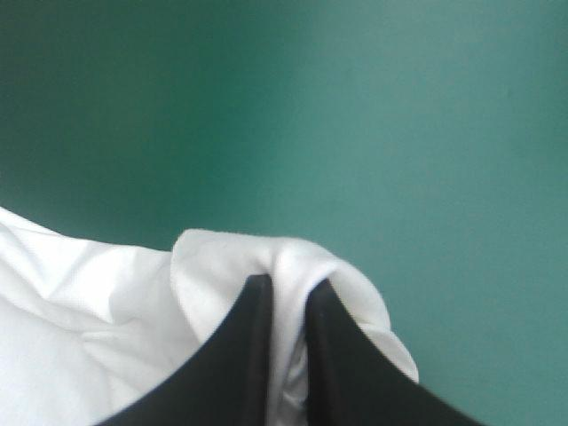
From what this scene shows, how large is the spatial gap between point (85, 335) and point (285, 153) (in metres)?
0.159

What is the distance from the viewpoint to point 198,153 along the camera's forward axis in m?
0.291

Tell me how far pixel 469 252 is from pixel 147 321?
0.183 metres

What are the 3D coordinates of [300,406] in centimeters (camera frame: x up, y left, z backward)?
(-5.1, -0.4, -10.5)

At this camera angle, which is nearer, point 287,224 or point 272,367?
point 272,367

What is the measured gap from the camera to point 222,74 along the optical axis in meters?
0.307

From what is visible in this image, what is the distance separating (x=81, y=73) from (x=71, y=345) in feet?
0.612

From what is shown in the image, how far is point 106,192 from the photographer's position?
0.945 feet

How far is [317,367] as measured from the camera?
0.084 metres

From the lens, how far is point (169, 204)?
281 millimetres

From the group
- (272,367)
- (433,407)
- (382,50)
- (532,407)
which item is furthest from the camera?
(382,50)

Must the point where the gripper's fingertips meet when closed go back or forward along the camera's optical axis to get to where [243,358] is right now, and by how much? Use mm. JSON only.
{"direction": "back", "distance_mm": 44}

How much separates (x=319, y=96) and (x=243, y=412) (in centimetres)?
25.4

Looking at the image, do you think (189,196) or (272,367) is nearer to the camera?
(272,367)

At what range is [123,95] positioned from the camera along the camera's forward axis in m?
0.309

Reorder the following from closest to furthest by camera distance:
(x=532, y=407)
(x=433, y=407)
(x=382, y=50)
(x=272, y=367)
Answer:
1. (x=433, y=407)
2. (x=272, y=367)
3. (x=532, y=407)
4. (x=382, y=50)

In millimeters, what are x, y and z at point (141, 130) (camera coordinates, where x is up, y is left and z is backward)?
(42, 96, -300)

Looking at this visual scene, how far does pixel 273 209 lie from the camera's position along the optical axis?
0.273 meters

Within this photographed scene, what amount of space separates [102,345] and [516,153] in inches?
10.46

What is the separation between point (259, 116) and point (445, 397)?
198 mm

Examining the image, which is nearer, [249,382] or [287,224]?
[249,382]

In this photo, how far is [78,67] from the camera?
0.319 meters

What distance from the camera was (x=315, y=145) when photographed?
0.936 ft

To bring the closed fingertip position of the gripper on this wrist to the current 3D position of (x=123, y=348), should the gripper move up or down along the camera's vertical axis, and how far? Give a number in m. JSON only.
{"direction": "down", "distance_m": 0.052}

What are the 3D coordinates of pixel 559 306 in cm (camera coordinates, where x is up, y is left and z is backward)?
(-6.2, -14.9, -23.8)

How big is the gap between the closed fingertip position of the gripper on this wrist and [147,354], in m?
0.139

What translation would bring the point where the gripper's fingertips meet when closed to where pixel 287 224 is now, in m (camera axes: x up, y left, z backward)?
(0.012, -0.002, -0.147)
